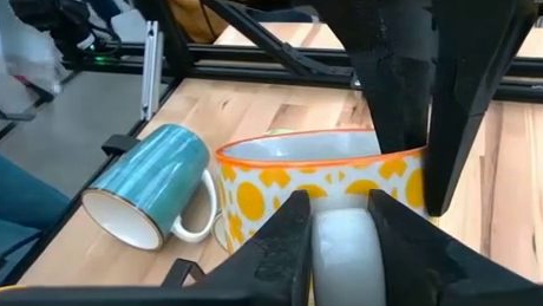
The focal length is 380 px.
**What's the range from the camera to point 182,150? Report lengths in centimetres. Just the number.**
44.4

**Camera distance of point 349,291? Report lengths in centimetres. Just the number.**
8.6

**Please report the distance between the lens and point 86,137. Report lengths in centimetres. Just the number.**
208.5

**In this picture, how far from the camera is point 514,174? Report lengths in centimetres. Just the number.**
40.0

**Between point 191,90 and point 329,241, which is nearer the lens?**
point 329,241

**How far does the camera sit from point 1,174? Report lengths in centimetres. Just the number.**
83.5

